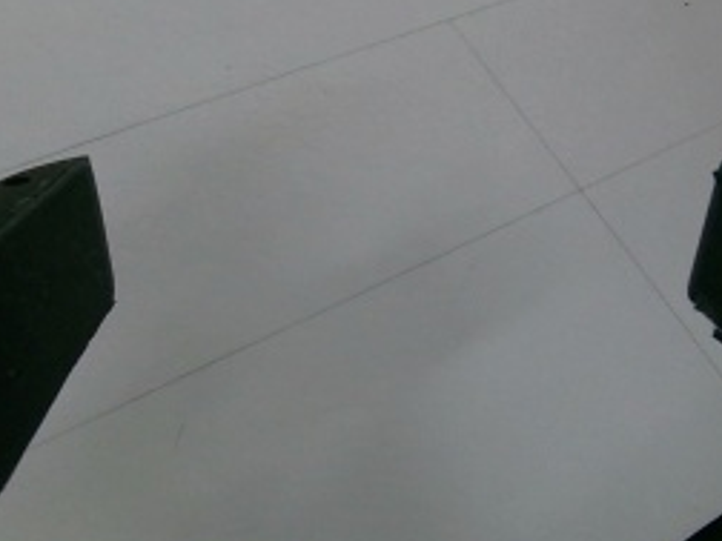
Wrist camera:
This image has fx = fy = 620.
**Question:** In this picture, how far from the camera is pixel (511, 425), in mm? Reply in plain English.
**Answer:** 190mm from the camera.

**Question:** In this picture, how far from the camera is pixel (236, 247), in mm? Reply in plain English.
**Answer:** 207mm from the camera.

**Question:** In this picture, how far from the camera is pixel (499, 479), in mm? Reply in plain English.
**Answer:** 183mm from the camera.

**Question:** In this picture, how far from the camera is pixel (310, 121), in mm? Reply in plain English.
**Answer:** 230mm from the camera.

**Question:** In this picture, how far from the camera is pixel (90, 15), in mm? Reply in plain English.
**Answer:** 243mm from the camera.

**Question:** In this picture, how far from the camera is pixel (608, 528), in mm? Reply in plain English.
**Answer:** 180mm from the camera.

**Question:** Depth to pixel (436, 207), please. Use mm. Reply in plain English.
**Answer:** It's roughly 220mm from the lens.

